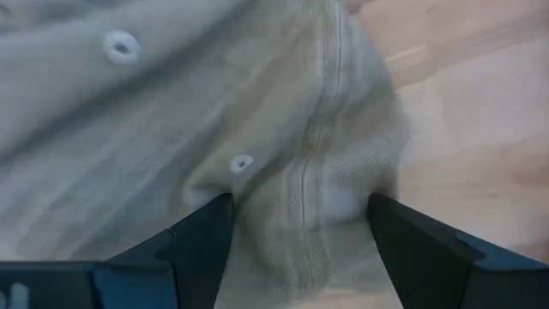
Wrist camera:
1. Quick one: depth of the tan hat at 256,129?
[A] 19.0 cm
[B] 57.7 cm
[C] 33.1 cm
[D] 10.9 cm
[D]
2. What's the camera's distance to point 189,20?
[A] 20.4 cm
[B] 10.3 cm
[B]
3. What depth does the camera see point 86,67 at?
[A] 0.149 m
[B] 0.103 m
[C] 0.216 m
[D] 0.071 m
[B]
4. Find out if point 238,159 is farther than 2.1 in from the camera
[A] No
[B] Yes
[B]
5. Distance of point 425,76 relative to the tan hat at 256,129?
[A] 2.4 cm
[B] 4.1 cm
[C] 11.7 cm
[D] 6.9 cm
[D]
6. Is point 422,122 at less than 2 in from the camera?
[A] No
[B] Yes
[A]
